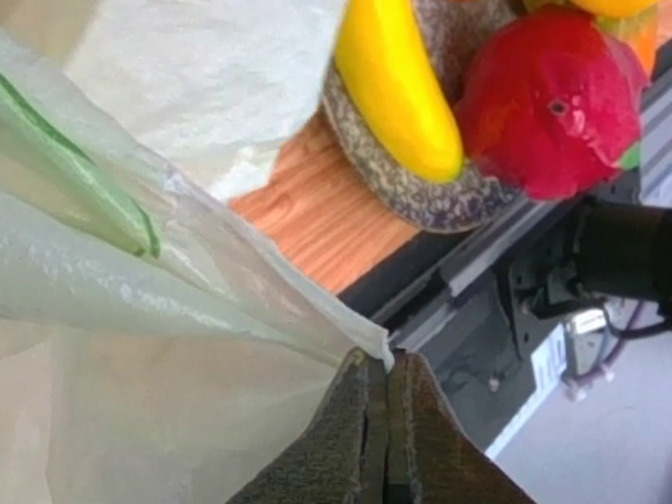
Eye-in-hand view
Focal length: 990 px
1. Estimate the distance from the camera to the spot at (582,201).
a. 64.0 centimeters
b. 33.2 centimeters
a
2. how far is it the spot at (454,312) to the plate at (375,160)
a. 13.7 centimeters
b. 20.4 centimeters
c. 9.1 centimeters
a
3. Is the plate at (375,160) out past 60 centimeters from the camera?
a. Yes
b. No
b
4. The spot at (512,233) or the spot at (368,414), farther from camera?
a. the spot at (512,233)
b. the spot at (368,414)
a
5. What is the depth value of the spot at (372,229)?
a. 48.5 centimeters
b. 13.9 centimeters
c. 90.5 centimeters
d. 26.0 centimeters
a
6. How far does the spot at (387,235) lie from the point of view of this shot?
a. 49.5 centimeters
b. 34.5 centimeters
a
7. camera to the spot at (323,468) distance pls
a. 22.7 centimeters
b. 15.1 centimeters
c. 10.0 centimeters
c
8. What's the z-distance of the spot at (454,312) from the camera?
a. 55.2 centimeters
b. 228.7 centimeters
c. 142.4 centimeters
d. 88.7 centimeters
a
